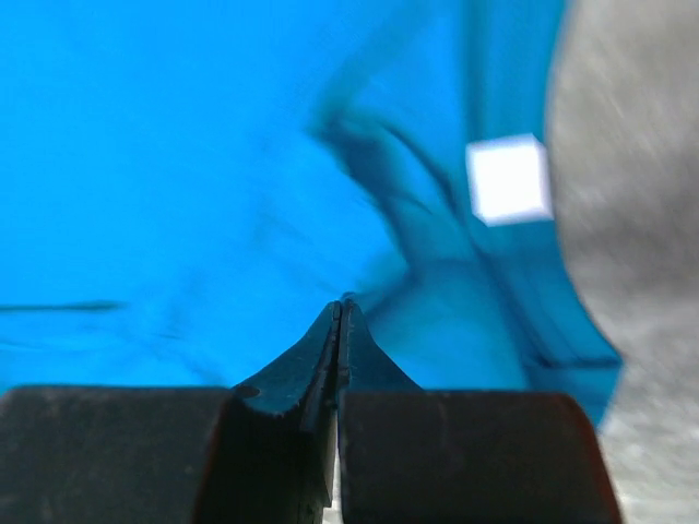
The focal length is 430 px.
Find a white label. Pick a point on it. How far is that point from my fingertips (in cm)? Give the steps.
Where the fingertips would meet: pixel (343, 313), depth ≈ 14.9 cm
White label: pixel (506, 168), depth ≈ 15.2 cm
Ahead = object depth - fingertip depth = 15.2 - 14.9 = 0.3 cm
Right of the fingertips ≈ 5.8 cm
Down from the fingertips ≈ -5.1 cm
Straight-line distance = sqrt(ahead^2 + right^2 + down^2) = sqrt(0.3^2 + 5.8^2 + (-5.1)^2) = 7.7 cm
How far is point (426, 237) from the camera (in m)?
0.171
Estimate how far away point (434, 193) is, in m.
0.164
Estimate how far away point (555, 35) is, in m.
0.138
